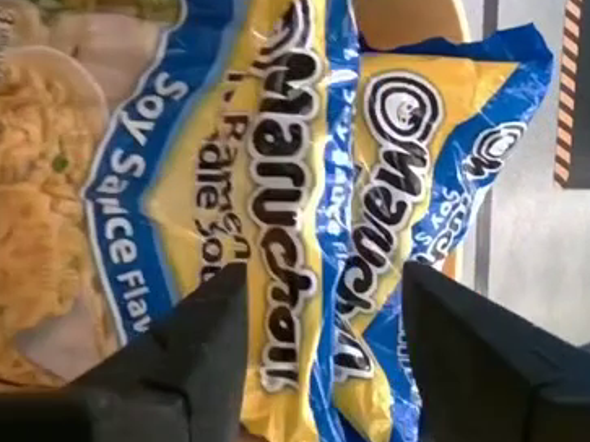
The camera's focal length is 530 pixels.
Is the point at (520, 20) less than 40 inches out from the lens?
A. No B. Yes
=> A. No
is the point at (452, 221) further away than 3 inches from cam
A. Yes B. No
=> A. Yes
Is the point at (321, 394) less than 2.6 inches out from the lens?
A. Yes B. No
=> B. No
